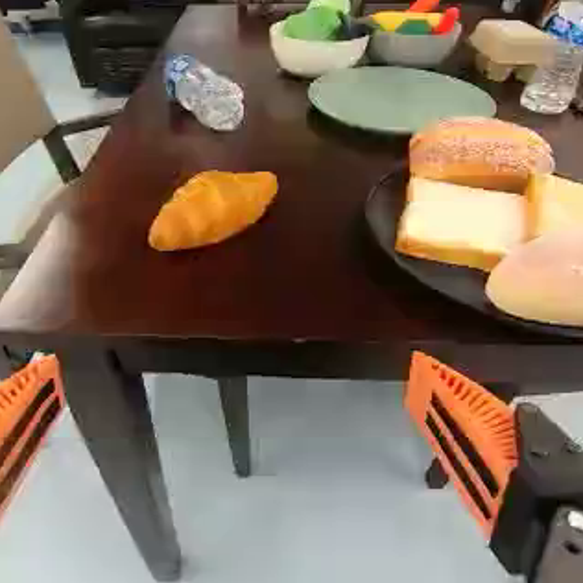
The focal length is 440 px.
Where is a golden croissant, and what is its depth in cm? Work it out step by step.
Position in the image: (214, 205)
Endpoints: (205, 172), (219, 240)
Size in the image = √((219 - 205)² + (240 - 172)²) = 69 px
Actual size ≈ 6.2 cm
Depth = focal length × actual size / size in the image = 440 × 6.2 / 69 = 39.5 cm
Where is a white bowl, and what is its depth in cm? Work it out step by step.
Position in the image: (301, 58)
Endpoints: (271, 45), (358, 60)
Size in the image = √((358 - 271)² + (60 - 45)²) = 88 px
Actual size ≈ 14.3 cm
Depth = focal length × actual size / size in the image = 440 × 14.3 / 88 = 71.5 cm
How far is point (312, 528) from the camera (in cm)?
84.9
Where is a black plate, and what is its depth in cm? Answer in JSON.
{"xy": [462, 283], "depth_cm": 34.3}
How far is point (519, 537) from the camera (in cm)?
11.3
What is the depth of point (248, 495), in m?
0.90
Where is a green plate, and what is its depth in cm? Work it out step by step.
Position in the image: (371, 98)
Endpoints: (310, 100), (493, 100)
Size in the image = 493 - 310 = 183 px
Actual size ≈ 25.6 cm
Depth = focal length × actual size / size in the image = 440 × 25.6 / 183 = 61.6 cm
